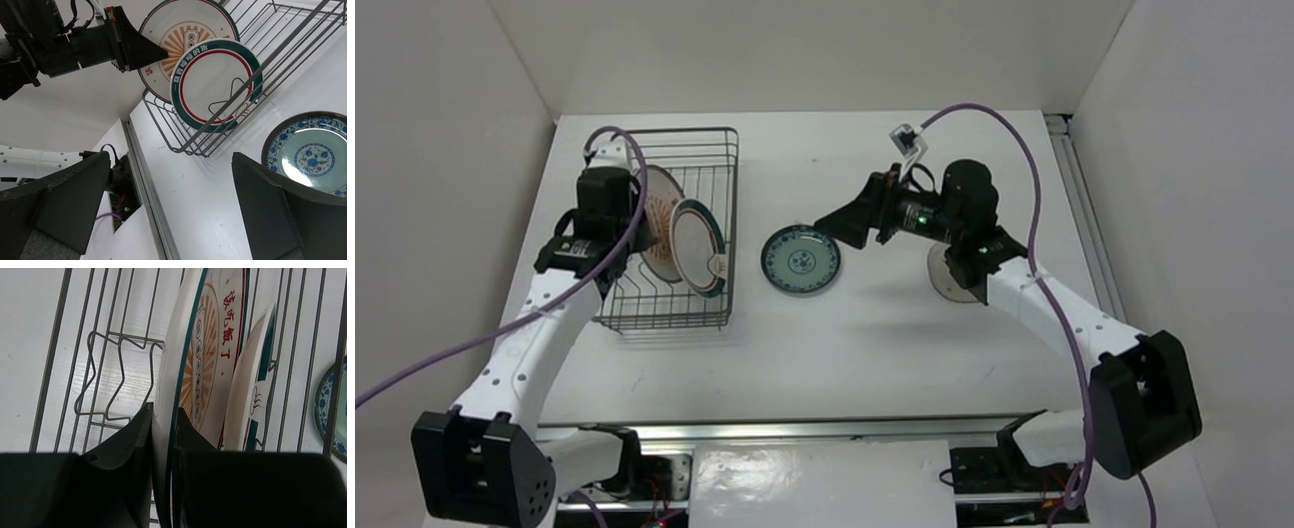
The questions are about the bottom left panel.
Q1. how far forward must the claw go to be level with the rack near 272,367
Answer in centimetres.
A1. The axial distance from the jaws to the rack near 272,367 is 14.5 centimetres.

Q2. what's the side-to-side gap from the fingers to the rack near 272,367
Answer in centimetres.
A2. The left/right gap between the gripper fingers and the rack near 272,367 measures 13.0 centimetres to the right.

